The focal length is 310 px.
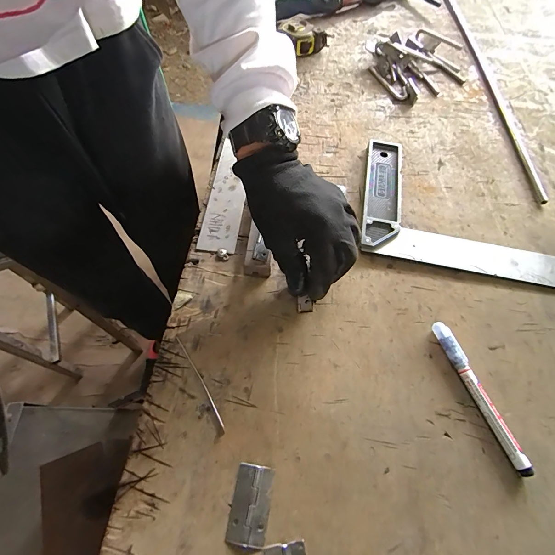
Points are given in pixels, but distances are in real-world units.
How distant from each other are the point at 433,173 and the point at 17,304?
4.331 feet

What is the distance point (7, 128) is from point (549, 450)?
623 mm

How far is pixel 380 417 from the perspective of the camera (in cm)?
28.1

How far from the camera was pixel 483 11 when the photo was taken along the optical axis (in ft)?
2.164

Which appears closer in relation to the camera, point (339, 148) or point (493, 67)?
point (339, 148)

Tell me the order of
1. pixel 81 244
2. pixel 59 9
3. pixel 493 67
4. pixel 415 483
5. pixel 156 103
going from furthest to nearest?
pixel 493 67, pixel 81 244, pixel 156 103, pixel 415 483, pixel 59 9

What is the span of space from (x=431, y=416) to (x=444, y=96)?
50.3 cm

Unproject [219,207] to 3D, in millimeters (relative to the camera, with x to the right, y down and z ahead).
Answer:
(-73, -87, 391)

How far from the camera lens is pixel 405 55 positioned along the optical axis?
21.13 inches

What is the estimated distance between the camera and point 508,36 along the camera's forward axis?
23.86 inches

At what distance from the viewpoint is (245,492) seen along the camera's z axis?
0.812 feet

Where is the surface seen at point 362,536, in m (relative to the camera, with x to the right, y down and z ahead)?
(0.066, 0.200, 0.241)

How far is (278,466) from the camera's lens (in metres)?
0.259

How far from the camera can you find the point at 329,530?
0.241 metres

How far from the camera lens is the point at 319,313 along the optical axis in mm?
327

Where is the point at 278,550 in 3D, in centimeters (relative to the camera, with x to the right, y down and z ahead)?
(0.1, 20.3, 23.1)

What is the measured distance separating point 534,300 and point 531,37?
0.612 meters

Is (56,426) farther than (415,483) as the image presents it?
Yes

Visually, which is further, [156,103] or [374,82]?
[374,82]

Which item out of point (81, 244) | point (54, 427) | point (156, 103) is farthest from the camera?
point (81, 244)

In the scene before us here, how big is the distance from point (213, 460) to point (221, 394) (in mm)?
51

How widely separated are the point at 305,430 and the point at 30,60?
435mm

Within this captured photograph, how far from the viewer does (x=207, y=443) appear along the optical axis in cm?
26.5
